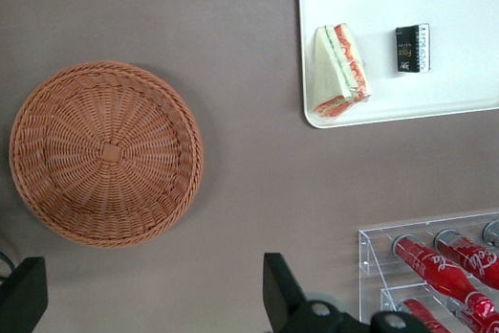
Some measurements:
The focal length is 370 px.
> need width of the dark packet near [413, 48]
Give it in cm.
4.7 centimetres
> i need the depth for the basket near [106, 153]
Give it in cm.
60.7 centimetres
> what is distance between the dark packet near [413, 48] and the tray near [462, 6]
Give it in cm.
13.5 centimetres
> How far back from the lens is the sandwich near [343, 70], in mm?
539 millimetres
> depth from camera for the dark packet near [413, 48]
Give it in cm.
57.8 centimetres
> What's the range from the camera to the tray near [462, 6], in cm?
61.6 centimetres
